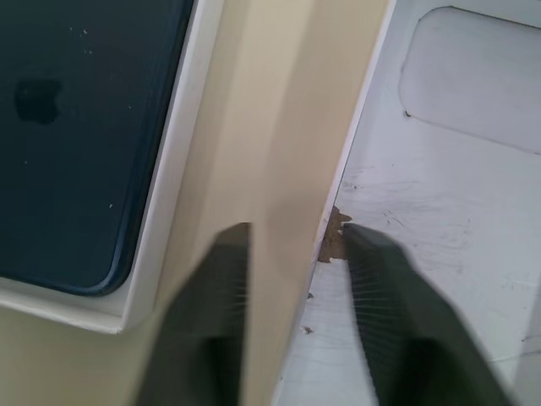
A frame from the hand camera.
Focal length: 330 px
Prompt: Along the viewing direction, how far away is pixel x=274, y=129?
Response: 114 millimeters

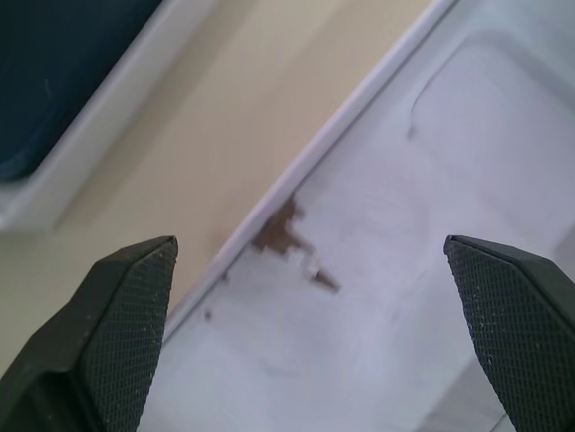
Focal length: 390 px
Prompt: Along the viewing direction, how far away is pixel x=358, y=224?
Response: 141 millimeters

